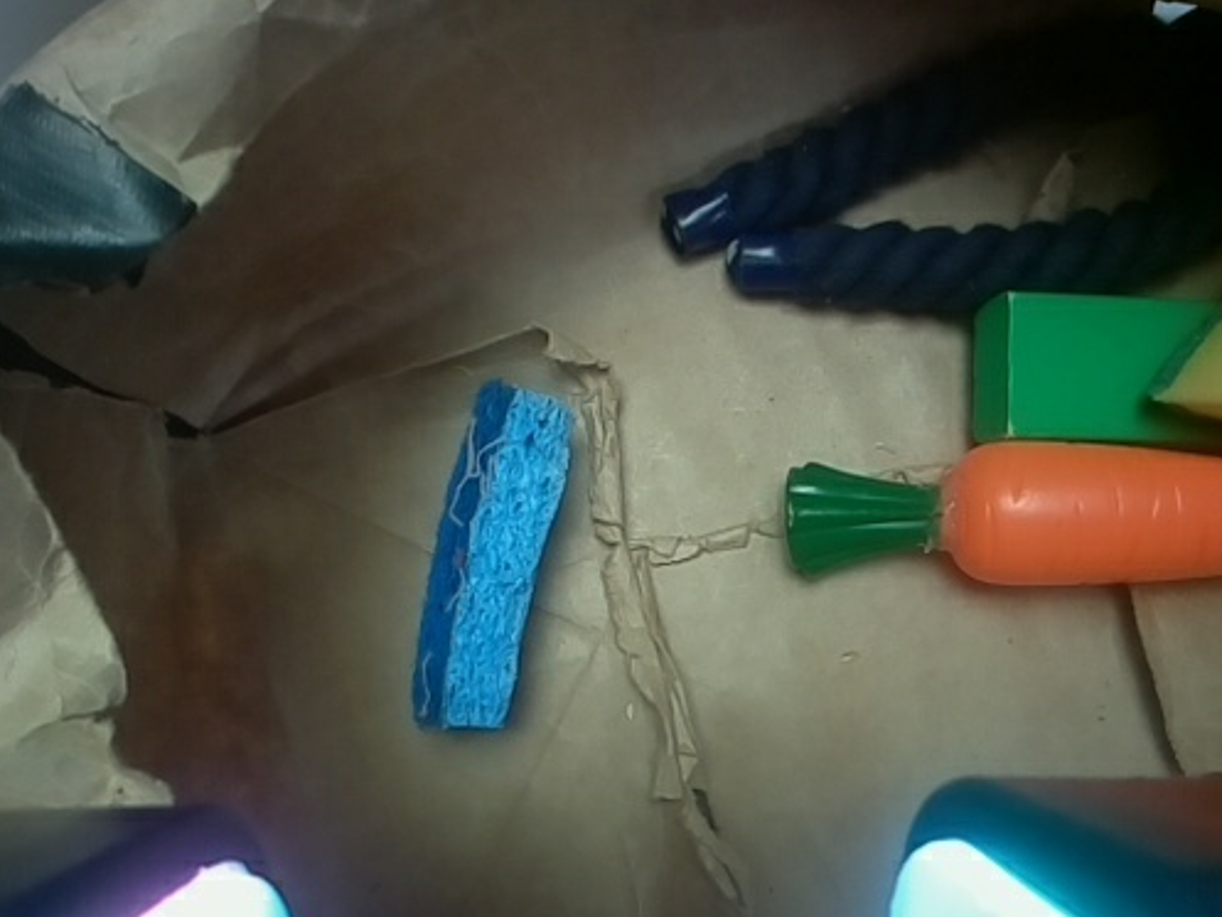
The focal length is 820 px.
the blue sponge at pixel (492, 559) overall length (centimetres)	6.9
the blue sponge at pixel (492, 559) grip opening (centimetres)	2.1
Euclidean distance the green block at pixel (1078, 372) to the orange carrot at pixel (1151, 515) (centimetres)	3.1
